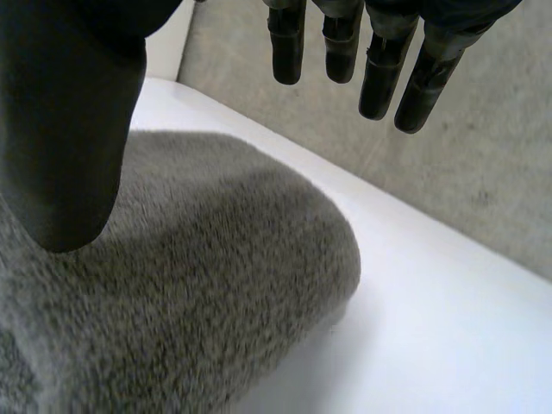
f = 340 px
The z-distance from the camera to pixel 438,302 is 0.40 metres.
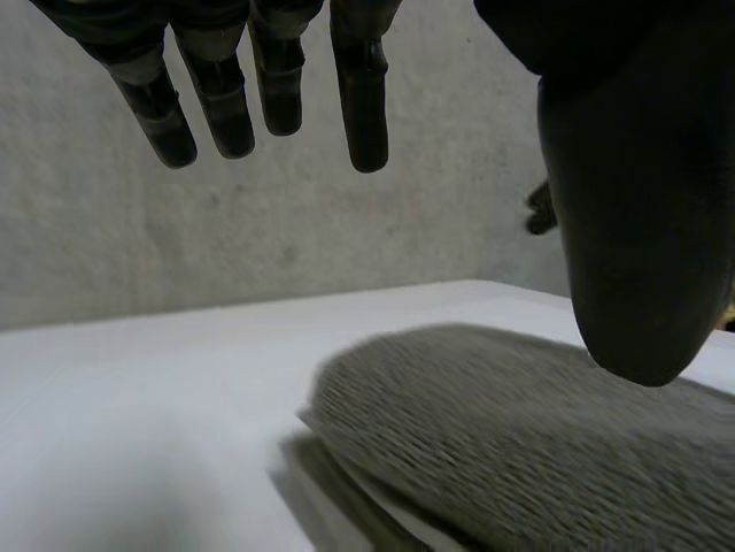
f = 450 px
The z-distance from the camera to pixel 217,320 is 0.59 metres.
